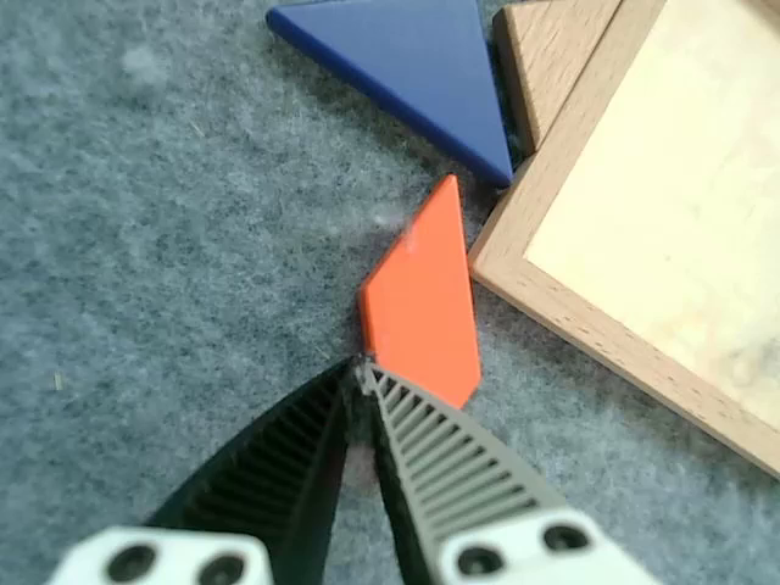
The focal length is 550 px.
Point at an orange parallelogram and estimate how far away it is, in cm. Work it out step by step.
Location: (421, 299)
Opposite edges: (358, 303), (471, 289)
Size in the image = sqrt((471 - 358)**2 + (303 - 289)**2) = 114 px
Actual size ~ 2.6 cm
Distance = focal length * actual size / size in the image = 550 * 2.6 / 114 = 12.5 cm
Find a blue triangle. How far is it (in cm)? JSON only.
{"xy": [408, 67], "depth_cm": 11.9}
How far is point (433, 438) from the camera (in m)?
0.096
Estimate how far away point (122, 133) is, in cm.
11.3
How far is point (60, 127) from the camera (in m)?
0.110
